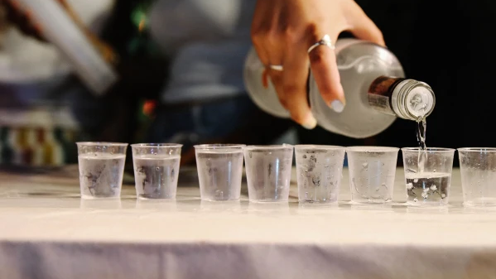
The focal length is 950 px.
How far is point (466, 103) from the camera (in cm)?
130.9
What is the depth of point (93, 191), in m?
0.752
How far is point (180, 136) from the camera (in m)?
1.348
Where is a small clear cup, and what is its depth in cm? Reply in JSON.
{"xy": [268, 172], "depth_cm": 72.0}
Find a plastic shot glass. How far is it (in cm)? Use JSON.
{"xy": [483, 175], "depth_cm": 72.4}
